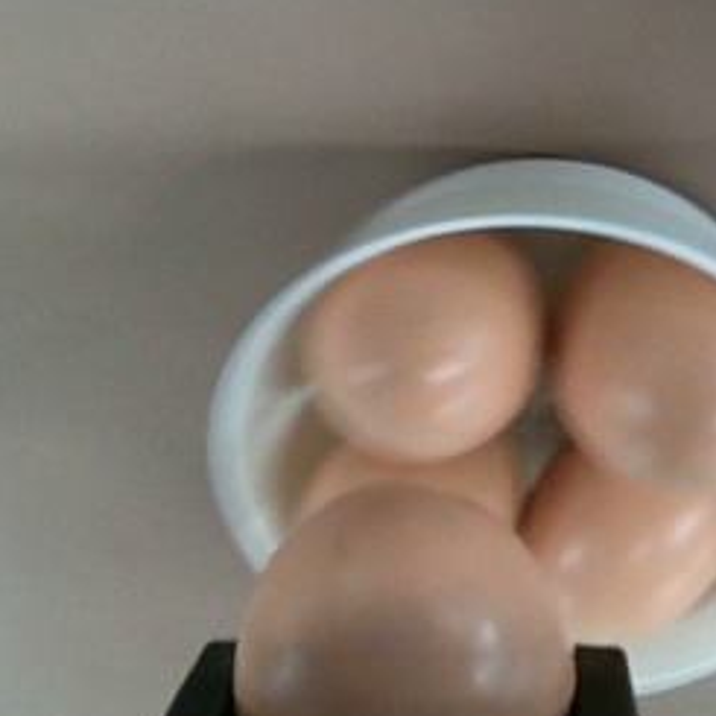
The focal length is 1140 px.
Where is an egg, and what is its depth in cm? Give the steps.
Position in the image: (401, 656)
Endpoints: (235, 695), (571, 695)
Size in the image = 571 − 235 = 336 px
True size ≈ 4.3 cm
Distance from the camera = focal length × true size / size in the image = 1140 × 4.3 / 336 = 14.6 cm
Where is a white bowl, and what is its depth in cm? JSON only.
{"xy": [556, 206], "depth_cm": 19.3}
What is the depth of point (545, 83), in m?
0.219
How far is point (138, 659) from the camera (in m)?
0.326
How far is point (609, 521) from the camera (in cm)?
21.6
